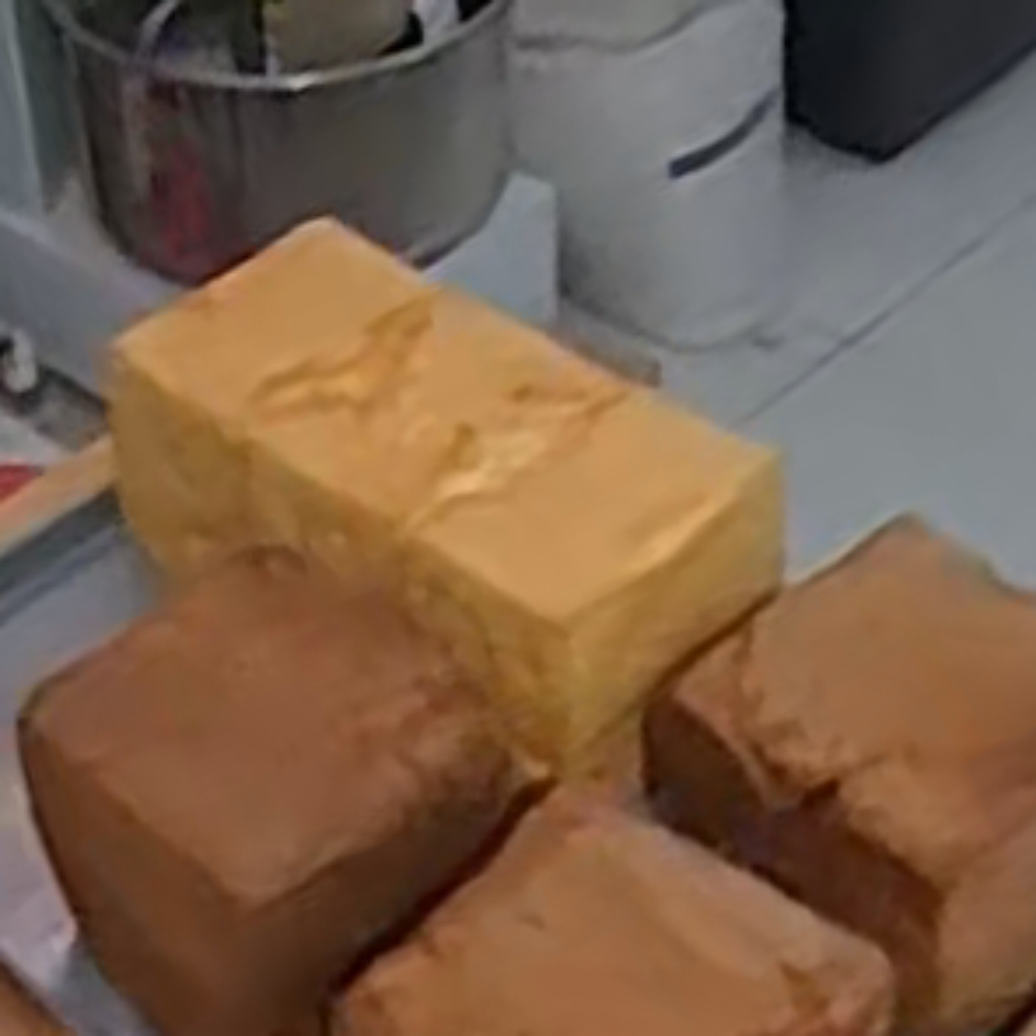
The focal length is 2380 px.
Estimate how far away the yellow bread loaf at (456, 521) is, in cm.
87.2
